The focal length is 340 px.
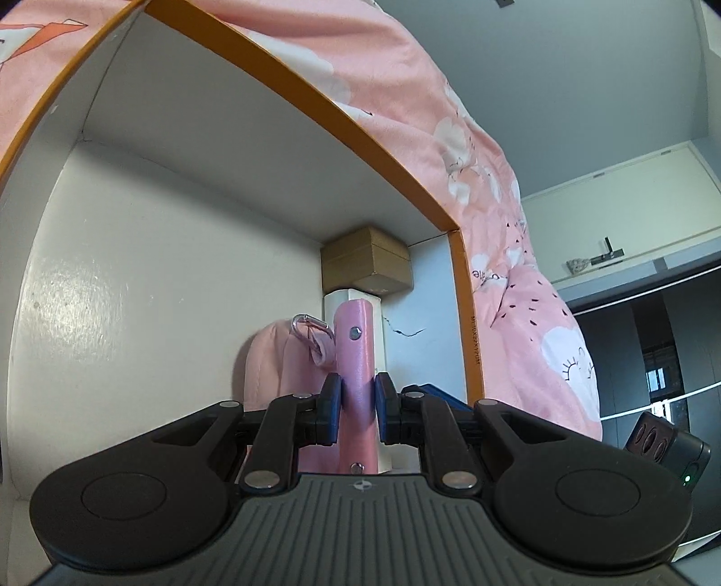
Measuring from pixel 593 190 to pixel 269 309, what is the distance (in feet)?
8.581

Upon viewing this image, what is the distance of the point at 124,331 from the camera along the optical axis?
0.150 meters

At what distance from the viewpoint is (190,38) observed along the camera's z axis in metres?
0.102

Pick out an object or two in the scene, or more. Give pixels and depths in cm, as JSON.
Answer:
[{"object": "pink notebook", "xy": [356, 356], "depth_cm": 14.6}]

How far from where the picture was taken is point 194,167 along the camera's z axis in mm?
190

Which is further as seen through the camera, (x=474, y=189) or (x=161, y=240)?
(x=474, y=189)

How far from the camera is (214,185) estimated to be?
8.32 inches

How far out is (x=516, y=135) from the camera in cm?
188.5

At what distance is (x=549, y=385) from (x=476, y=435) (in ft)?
1.266

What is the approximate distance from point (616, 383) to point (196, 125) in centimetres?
223.4

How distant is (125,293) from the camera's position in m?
0.155

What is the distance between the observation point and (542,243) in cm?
214.2

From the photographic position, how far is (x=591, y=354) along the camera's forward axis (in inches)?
68.51

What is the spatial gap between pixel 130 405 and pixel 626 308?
237.1 cm

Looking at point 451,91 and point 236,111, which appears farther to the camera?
point 451,91

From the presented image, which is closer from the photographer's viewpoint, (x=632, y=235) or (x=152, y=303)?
(x=152, y=303)

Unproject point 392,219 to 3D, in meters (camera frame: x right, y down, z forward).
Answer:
(0.026, -0.067, 0.273)

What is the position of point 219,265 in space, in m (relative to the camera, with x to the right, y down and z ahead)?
(-0.096, -0.024, 0.213)
